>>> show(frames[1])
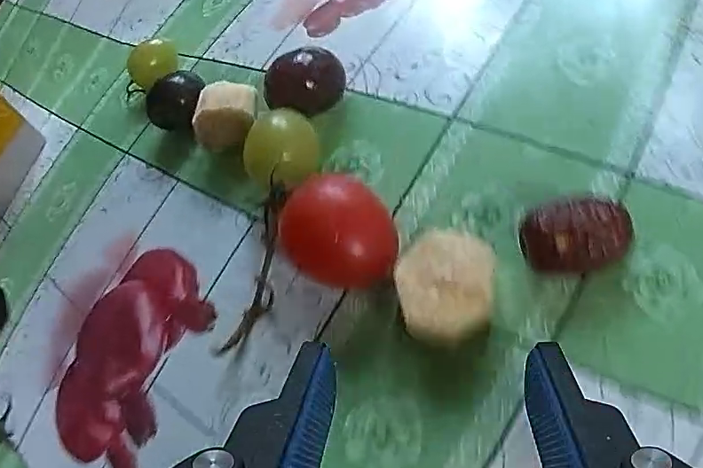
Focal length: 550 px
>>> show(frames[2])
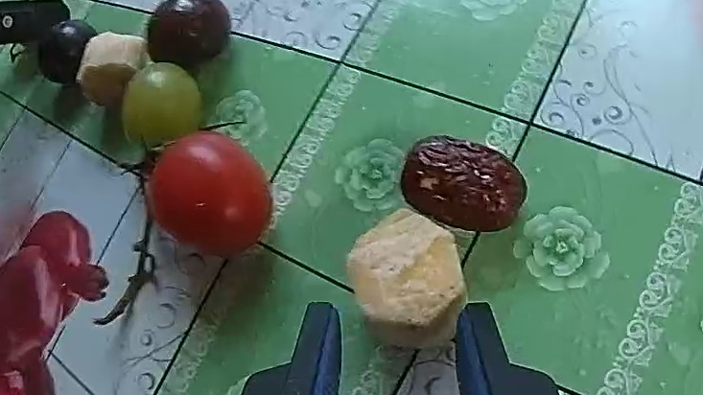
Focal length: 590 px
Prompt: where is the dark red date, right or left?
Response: right

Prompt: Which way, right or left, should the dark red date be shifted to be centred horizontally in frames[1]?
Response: left

